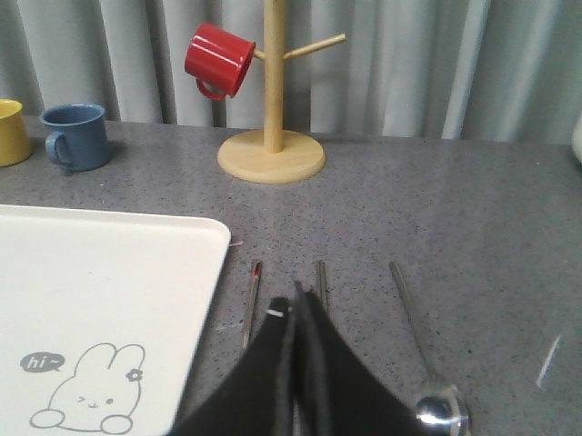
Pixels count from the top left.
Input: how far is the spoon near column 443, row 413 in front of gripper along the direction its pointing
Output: 0.142 metres
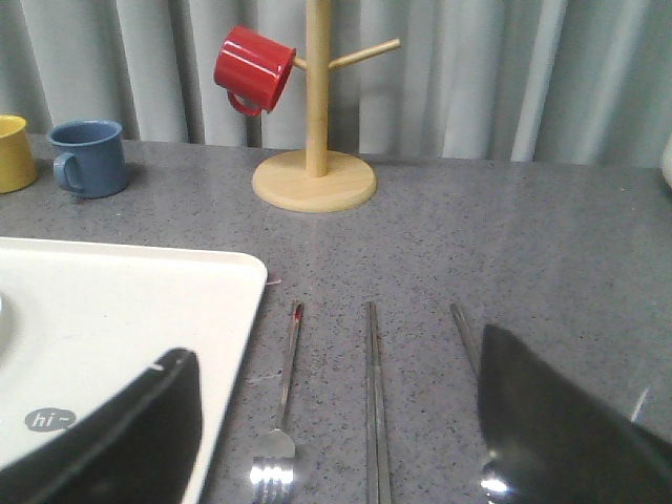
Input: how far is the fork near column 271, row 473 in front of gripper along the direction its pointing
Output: 0.140 metres
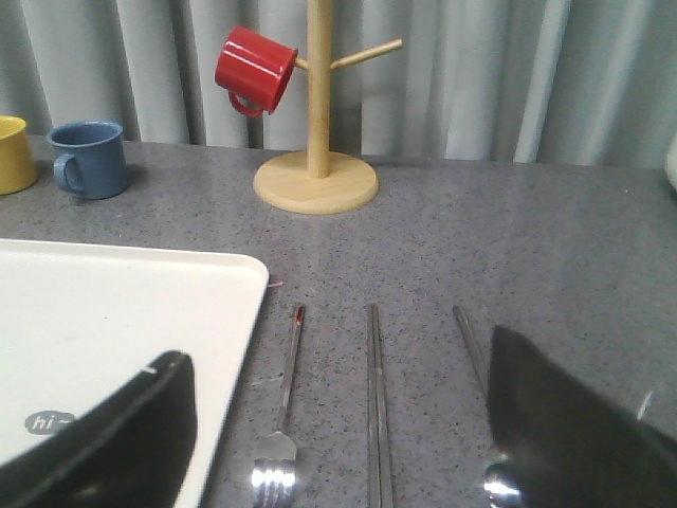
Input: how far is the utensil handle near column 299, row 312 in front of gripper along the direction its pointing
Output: 0.281 metres
